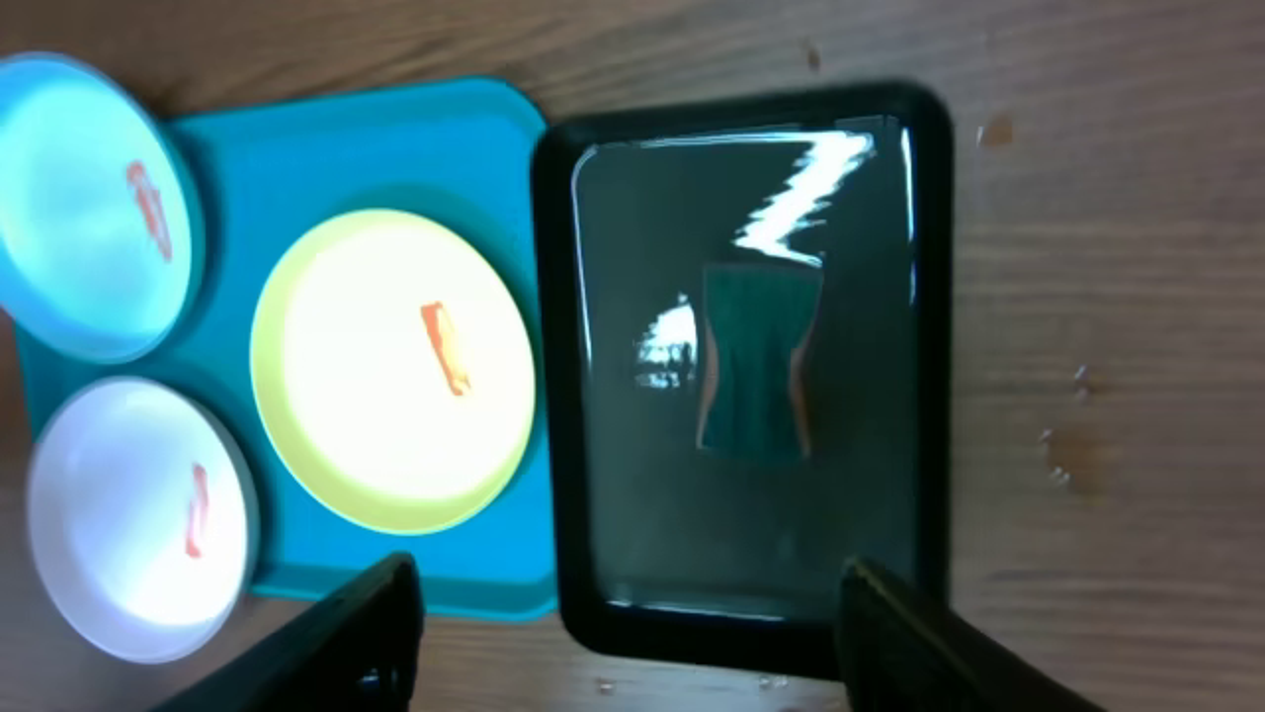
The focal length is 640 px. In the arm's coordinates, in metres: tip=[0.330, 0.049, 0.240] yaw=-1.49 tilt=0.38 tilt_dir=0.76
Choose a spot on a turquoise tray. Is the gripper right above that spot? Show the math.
Turquoise tray: at (420, 149)
Spot straight below the gripper: (744, 361)
Gap right in the picture ≈ -0.186 m
Gap up in the picture ≈ 0.112 m
Picture right, in the arm's axes = (cos(yaw), sin(yaw)) = (cos(-1.49), sin(-1.49)) = (0.081, -0.997)
Picture up, in the arm's axes = (-sin(yaw), cos(yaw)) = (0.997, 0.081)
Move = gap right · picture right + gap up · picture up = -0.186 · (0.081, -0.997) + 0.112 · (0.997, 0.081) = (0.097, 0.195) m
New position = tip + move = (0.330, 0.049) + (0.097, 0.195) = (0.427, 0.244) m
Length of the move = √(0.097² + 0.195²) = 0.218 m
Lined up (within 0.02 m)? 0.218 ≥ 0.02, so no
